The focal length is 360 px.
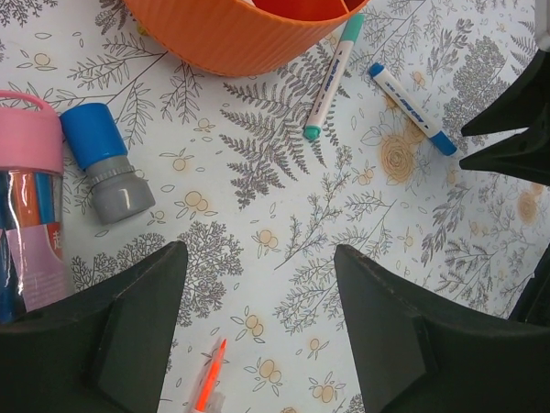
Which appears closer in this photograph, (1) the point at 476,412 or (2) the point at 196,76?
(1) the point at 476,412

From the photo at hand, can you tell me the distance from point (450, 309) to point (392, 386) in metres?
0.023

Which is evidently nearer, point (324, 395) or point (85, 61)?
point (85, 61)

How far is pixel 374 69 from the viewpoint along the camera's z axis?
1.042ft

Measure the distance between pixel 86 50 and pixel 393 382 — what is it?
23.4 cm

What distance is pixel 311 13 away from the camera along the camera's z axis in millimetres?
201

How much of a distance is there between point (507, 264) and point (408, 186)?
0.177 metres

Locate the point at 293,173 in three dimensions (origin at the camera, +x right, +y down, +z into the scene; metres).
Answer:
(0.014, -0.026, 0.279)

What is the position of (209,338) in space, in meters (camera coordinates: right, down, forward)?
(-0.044, 0.088, 0.238)

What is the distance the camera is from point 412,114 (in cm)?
34.0

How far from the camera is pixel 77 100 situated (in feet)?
0.682

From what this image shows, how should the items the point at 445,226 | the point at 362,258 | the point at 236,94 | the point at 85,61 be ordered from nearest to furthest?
the point at 362,258
the point at 85,61
the point at 236,94
the point at 445,226

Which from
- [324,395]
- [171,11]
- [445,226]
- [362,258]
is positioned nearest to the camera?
[362,258]

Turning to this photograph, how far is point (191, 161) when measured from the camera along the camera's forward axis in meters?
0.239

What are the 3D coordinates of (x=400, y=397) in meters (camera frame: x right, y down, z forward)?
(0.028, 0.043, 0.082)

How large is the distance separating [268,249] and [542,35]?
8.22 inches

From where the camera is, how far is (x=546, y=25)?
0.201m

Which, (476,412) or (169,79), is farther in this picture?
(169,79)

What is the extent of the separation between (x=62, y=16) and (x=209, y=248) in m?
0.166

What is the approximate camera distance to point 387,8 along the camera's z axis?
13.38 inches

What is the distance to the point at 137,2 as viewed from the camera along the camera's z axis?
0.610ft

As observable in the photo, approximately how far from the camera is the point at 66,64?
0.206 meters

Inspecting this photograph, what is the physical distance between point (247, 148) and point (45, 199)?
13.5 cm
